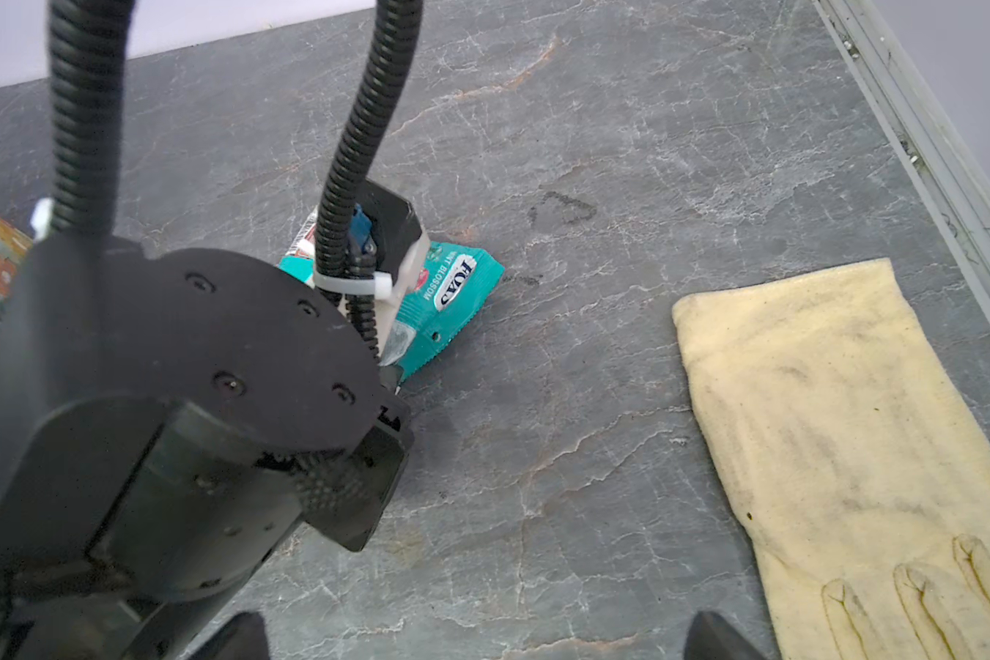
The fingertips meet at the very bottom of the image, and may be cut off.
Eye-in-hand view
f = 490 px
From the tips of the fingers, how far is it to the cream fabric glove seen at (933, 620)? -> 25.7 cm
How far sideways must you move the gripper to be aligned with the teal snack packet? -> left: 0.6 cm
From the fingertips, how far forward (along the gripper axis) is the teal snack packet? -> 24.3 cm
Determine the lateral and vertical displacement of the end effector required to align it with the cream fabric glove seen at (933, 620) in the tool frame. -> right: 21.2 cm, down: 11.5 cm
